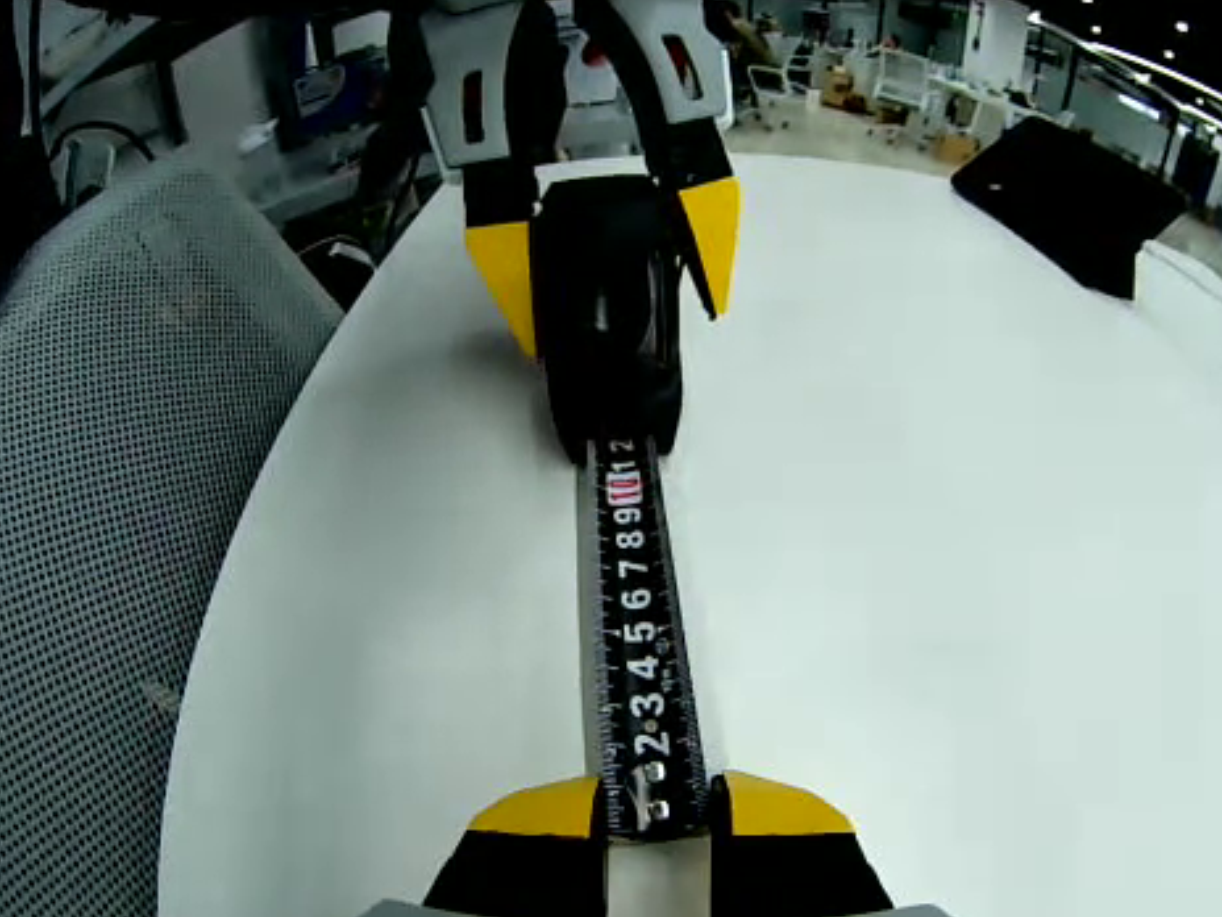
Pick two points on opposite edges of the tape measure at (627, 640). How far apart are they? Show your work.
Real span ≈ 2.4 cm
Opposite edges: (588, 646), (681, 632)
Apparent span = sqrt((681 - 588)^2 + (646 - 632)^2) = 94 px
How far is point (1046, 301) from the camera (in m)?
0.303
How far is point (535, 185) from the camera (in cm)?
16.4
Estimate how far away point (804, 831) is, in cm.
8.0
